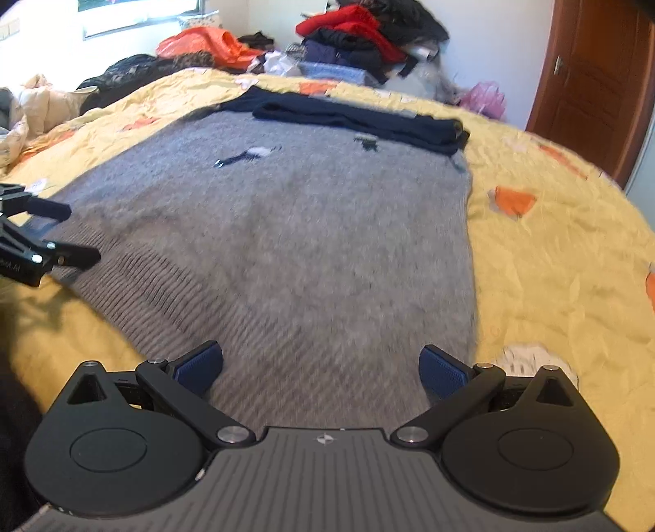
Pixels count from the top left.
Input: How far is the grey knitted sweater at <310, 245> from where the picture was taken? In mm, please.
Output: 212 millimeters
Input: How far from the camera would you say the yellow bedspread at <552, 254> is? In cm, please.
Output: 23.3 centimeters
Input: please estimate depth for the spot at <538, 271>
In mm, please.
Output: 212 millimeters
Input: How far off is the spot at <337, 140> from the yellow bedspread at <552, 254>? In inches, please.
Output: 11.2 inches
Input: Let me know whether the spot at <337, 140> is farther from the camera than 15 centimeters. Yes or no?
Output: Yes
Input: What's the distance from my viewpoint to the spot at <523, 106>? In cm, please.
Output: 165.0 centimeters
